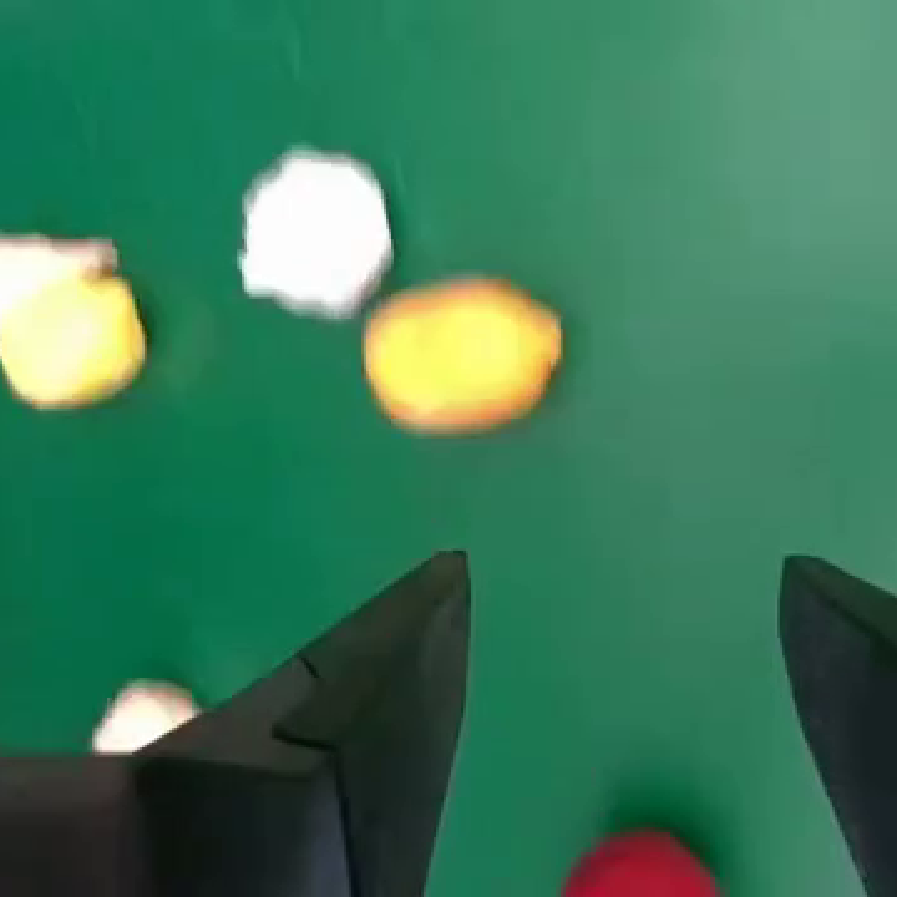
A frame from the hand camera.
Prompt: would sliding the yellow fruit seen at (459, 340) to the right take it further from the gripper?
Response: no

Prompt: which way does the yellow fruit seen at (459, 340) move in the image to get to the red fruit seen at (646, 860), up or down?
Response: down

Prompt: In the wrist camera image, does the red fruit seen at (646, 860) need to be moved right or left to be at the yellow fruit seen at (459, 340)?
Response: left

